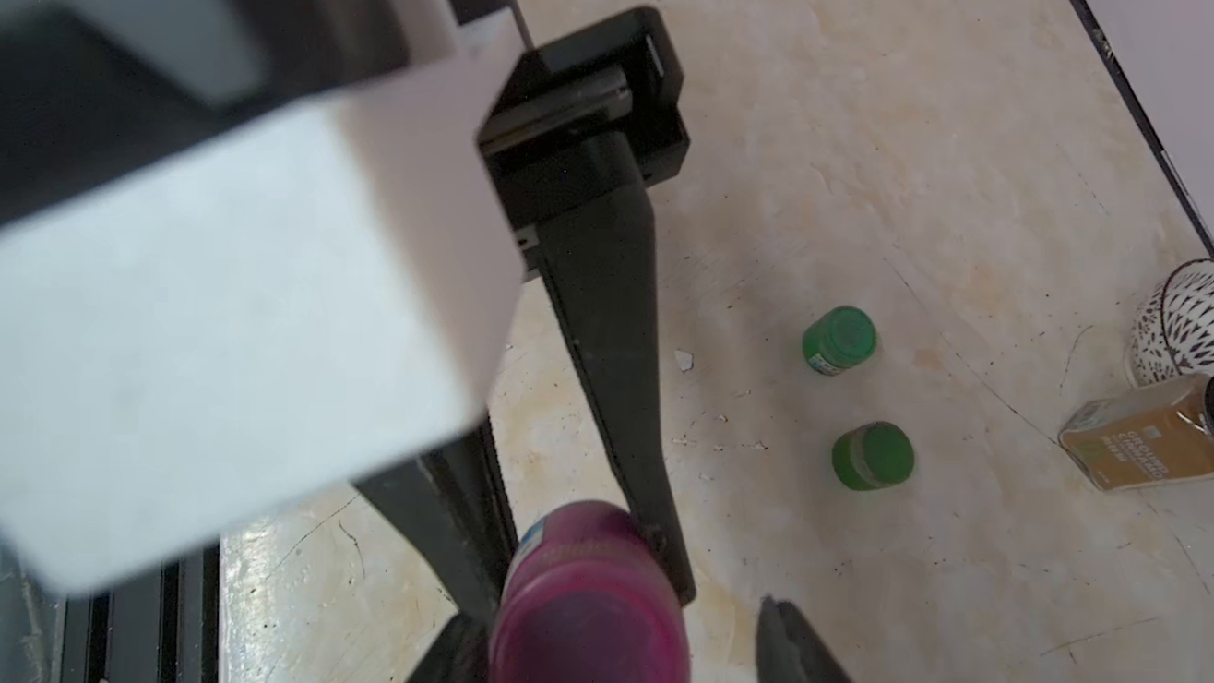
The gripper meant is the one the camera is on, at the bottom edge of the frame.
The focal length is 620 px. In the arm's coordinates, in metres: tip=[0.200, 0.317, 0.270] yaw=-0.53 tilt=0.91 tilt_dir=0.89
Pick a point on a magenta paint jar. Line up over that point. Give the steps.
Magenta paint jar: at (589, 676)
Where the gripper would land: (618, 641)
Error right in the image ≈ -0.004 m
Error up in the image ≈ -0.005 m
Image right, in the arm's axes = (cos(yaw), sin(yaw)) = (cos(-0.53), sin(-0.53)) = (0.863, -0.506)
Image up, in the arm's axes = (-sin(yaw), cos(yaw)) = (0.506, 0.863)
Move = error right × image right + error up × image up = -0.004 × (0.863, -0.506) + (-0.005) × (0.506, 0.863) = (-0.006, -0.002) m
Goal = tip + move = (0.200, 0.317) + (-0.006, -0.002) = (0.194, 0.315) m
Length of the move = √((-0.006)² + (-0.002)²) = 0.006 m
Lined up before moving (within 0.02 m)? 0.006 < 0.02, so yes
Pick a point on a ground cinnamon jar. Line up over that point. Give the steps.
Ground cinnamon jar: at (1197, 426)
Where the gripper would land: (618, 641)
Error right in the image ≈ 0.341 m
Error up in the image ≈ 0.084 m
Image right, in the arm's axes = (cos(yaw), sin(yaw)) = (cos(-0.53), sin(-0.53)) = (0.863, -0.506)
Image up, in the arm's axes = (-sin(yaw), cos(yaw)) = (0.506, 0.863)
Move = error right × image right + error up × image up = 0.341 × (0.863, -0.506) + 0.084 × (0.506, 0.863) = (0.337, -0.100) m
Goal = tip + move = (0.200, 0.317) + (0.337, -0.100) = (0.537, 0.217) m
Length of the move = √(0.337² + (-0.100)²) = 0.352 m
Lined up before moving (within 0.02 m)? 0.352 ≥ 0.02, so no
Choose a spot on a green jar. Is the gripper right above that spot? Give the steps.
Green jar: at (840, 338)
Where the gripper would land: (618, 641)
Error right in the image ≈ 0.173 m
Error up in the image ≈ 0.138 m
Image right, in the arm's axes = (cos(yaw), sin(yaw)) = (cos(-0.53), sin(-0.53)) = (0.863, -0.506)
Image up, in the arm's axes = (-sin(yaw), cos(yaw)) = (0.506, 0.863)
Move = error right × image right + error up × image up = 0.173 × (0.863, -0.506) + 0.138 × (0.506, 0.863) = (0.219, 0.032) m
Goal = tip + move = (0.200, 0.317) + (0.219, 0.032) = (0.419, 0.349) m
Length of the move = √(0.219² + 0.032²) = 0.221 m
Lined up (within 0.02 m)? 0.221 ≥ 0.02, so no
